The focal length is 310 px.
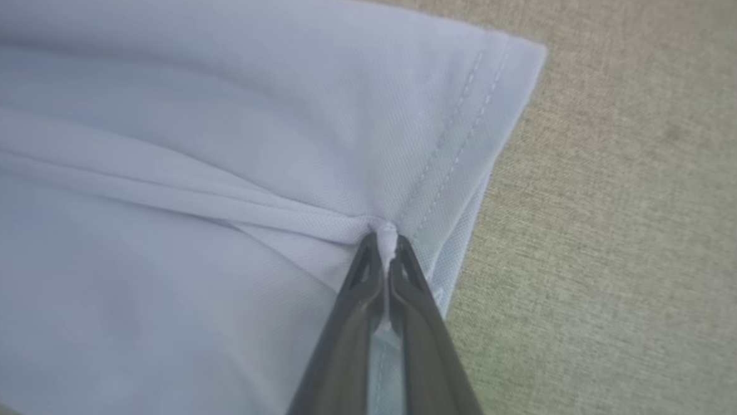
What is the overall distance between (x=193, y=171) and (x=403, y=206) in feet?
0.235

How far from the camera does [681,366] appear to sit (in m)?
0.102

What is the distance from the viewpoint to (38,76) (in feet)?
0.353

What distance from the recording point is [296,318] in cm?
10.2

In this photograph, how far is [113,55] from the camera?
107 mm

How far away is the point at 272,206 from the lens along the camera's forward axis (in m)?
0.103

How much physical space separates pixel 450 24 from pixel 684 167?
0.100 metres

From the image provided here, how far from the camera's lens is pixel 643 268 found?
0.104 meters

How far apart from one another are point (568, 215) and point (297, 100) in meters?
0.101

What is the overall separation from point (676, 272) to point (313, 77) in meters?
0.144

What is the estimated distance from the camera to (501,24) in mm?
113

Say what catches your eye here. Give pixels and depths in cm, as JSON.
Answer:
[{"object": "stitched hem", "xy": [455, 151], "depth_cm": 10.3}]

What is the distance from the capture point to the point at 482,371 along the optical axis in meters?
0.102

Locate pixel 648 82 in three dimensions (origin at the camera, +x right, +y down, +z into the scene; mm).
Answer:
(105, -47, 111)

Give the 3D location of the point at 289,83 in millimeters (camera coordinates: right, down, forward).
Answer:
(-27, -42, 105)
